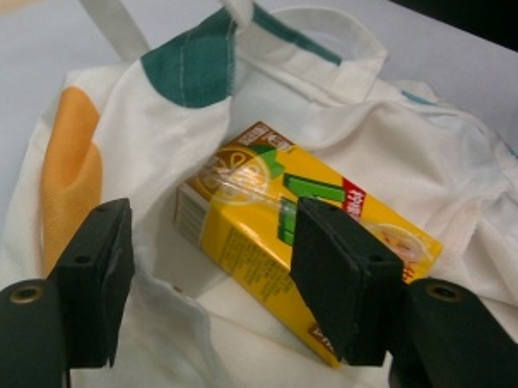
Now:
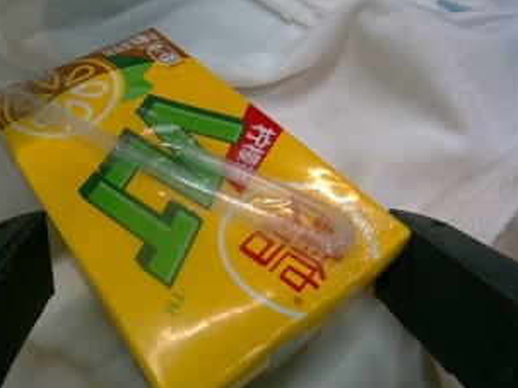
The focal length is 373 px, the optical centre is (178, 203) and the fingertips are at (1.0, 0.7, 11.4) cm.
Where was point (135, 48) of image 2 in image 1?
[260, 138]
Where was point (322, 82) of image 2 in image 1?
[349, 147]
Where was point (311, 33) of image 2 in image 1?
[346, 120]
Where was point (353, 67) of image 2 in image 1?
[368, 139]
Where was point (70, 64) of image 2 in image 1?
[225, 151]
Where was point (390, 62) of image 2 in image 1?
[397, 141]
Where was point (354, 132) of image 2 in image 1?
[380, 182]
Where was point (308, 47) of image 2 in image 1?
[346, 128]
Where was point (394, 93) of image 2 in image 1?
[400, 159]
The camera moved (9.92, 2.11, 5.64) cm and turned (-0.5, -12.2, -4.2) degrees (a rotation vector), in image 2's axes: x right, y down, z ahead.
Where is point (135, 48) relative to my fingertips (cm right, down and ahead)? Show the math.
Match in image 1: (260, 138)
Lens distortion: small
Corrected for the turn = (260, 138) rotated by (0.5, 12.2, 4.2) degrees = (354, 139)
Parallax in x = 354 − 135 = 219 px
Pixels from centre = 354 − 178 = 176 px
Depth = (focal length × move right − pixels from centre × move ahead) ÷ parallax = (373 × 9.92 − 176 × 5.64) ÷ 219 = (3700.16 − 992.64) ÷ 219 = 2707.52 ÷ 219 = 12.4 cm
Right of the camera = (x − centre x) × depth ÷ focal length = (135 − 178) × 12.4 ÷ 373 = -1.4 cm
Down from the camera = (y − centre y) × depth ÷ focal length = (48 − 203) × 12.4 ÷ 373 = -5.2 cm
Offset = (right, down, depth) − fingertips = (-1.4, -5.2, 12.4) − (1.0, 0.7, 11.4) = (-2.4, -5.9, 1.0) cm
Is that point where the fingertips would close? no
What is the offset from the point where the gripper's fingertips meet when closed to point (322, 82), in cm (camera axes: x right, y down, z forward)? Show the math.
Match in image 1: (349, 147)
Lens distortion: small
Corrected for the turn = (349, 147) rotated by (0.5, 12.2, 4.2) degrees = (462, 153)
Parallax in x = 462 − 322 = 140 px
Pixels from centre = 462 − 178 = 284 px
Depth = (focal length × move right − pixels from centre × move ahead) ÷ parallax = (373 × 9.92 − 284 × 5.64) ÷ 140 = (3700.16 − 1601.76) ÷ 140 = 2098.4 ÷ 140 = 15.0 cm
Right of the camera = (x − centre x) × depth ÷ focal length = (322 − 178) × 15.0 ÷ 373 = 5.8 cm
Down from the camera = (y − centre y) × depth ÷ focal length = (82 − 203) × 15.0 ÷ 373 = -4.9 cm
Offset = (right, down, depth) − fingertips = (5.8, -4.9, 15.0) − (1.0, 0.7, 11.4) = (4.8, -5.6, 3.6) cm
Is that point where the fingertips would close? no
